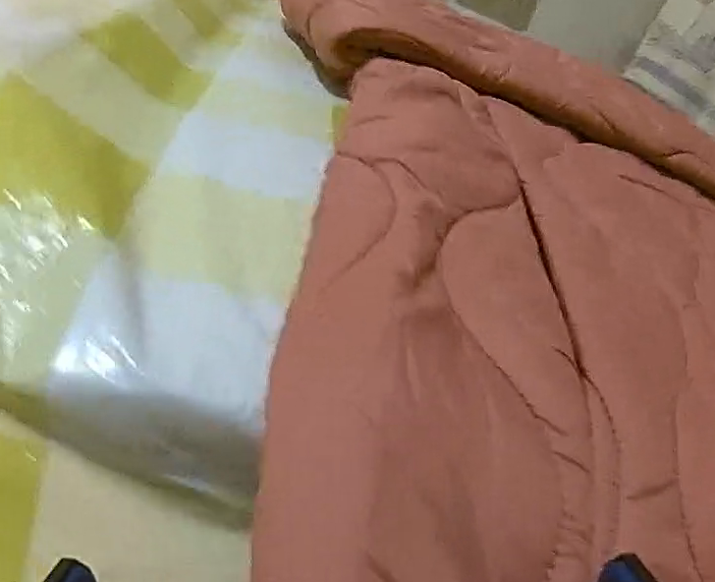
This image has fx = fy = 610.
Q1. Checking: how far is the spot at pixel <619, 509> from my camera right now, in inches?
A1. 4.6in

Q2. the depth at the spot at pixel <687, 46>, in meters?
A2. 1.018m

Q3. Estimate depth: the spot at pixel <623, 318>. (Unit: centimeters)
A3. 16.5cm

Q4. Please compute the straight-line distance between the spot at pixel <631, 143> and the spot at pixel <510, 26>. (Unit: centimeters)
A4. 111.3cm

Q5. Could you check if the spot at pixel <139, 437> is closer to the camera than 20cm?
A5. yes

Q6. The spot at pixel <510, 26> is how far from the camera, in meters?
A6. 1.300m

